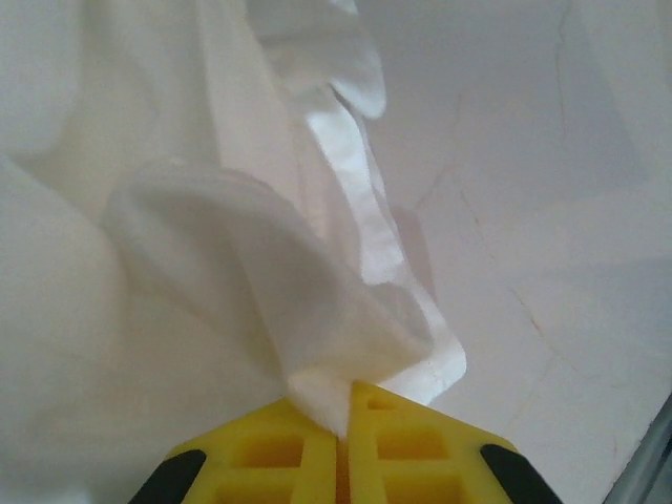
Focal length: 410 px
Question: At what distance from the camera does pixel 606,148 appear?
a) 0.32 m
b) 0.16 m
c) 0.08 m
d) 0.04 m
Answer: a

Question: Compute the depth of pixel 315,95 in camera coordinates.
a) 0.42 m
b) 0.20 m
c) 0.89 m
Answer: b

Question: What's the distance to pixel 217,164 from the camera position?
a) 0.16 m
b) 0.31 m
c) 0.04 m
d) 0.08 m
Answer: a

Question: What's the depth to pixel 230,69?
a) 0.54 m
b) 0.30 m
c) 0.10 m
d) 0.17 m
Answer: d

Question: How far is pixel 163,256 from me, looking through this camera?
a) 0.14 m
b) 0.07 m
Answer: a

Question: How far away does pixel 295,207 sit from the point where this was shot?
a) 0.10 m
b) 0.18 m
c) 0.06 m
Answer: b

